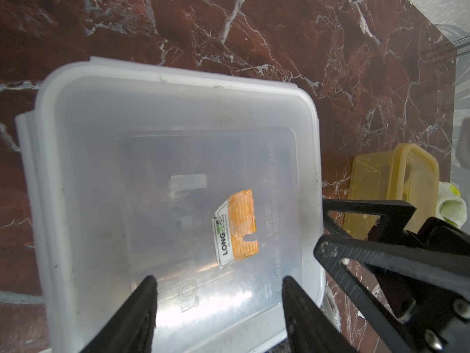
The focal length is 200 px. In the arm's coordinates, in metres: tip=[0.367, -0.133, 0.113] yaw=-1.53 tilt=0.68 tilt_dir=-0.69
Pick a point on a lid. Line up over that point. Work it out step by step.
Lid: pixel (415, 168)
Where the gripper would land: (170, 235)
Error right in the image: about 0.335 m
Error up in the image: about 0.063 m
Image right, in the arm's axes = (cos(yaw), sin(yaw)) = (cos(-1.53), sin(-1.53)) = (0.041, -0.999)
Image up, in the arm's axes = (-sin(yaw), cos(yaw)) = (0.999, 0.041)
Move = error right * image right + error up * image up = 0.335 * (0.041, -0.999) + 0.063 * (0.999, 0.041) = (0.077, -0.332) m
Goal = tip + move = (0.367, -0.133) + (0.077, -0.332) = (0.444, -0.465) m
Distance to move = sqrt(0.077^2 + (-0.332)^2) = 0.341 m
Lined up to begin with (within 0.02 m)? 0.341 >= 0.02, so no
